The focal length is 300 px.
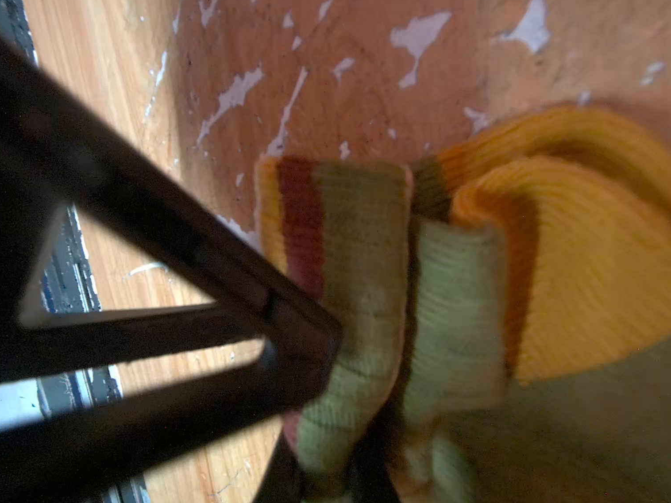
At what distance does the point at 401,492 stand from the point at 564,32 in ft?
0.38

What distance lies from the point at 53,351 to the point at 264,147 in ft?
0.25

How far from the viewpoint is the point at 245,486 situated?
0.469 feet

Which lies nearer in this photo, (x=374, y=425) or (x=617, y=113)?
(x=617, y=113)

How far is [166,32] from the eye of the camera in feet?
0.35

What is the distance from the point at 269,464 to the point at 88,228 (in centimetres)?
15.9

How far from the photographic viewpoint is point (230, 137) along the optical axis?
104mm

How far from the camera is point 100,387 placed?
196 millimetres

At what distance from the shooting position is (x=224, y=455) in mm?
145

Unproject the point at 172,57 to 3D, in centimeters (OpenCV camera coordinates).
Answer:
(-6.1, -6.8, 10.7)

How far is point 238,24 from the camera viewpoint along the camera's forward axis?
93 millimetres

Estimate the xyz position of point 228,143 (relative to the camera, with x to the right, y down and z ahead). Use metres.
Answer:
(-0.039, -0.037, 0.104)

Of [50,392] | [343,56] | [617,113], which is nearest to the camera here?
[617,113]

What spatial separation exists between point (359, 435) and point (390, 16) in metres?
0.10

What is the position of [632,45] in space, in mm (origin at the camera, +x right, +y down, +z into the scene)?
(58, -38, 59)

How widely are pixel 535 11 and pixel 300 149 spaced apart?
6.4 cm

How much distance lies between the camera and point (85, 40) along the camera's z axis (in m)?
0.12

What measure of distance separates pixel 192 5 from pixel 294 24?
43 millimetres

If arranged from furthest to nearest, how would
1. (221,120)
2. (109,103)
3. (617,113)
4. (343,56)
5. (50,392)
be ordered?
(50,392), (109,103), (221,120), (343,56), (617,113)

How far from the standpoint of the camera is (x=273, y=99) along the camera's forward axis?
0.09 metres

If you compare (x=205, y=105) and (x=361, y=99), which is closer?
(x=361, y=99)

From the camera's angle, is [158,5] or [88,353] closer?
[88,353]

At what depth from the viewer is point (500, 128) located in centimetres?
6.9
